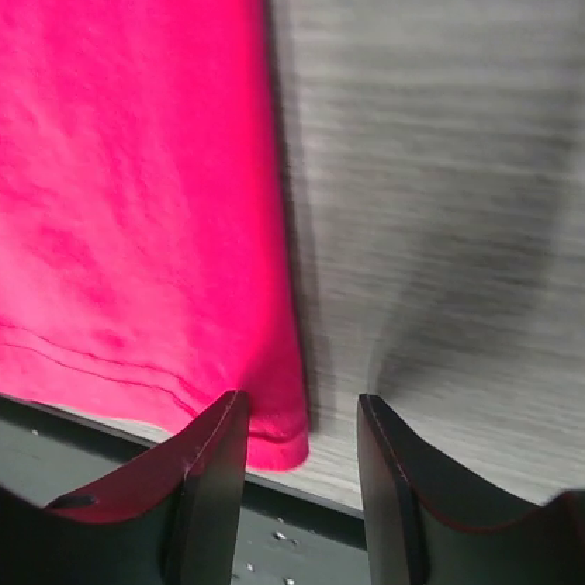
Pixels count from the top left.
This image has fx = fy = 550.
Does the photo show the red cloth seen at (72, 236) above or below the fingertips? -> above
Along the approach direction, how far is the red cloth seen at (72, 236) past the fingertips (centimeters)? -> 4.5 centimeters
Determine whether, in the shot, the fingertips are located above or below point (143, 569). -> above
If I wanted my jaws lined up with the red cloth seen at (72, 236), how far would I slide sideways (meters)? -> 0.068 meters to the left
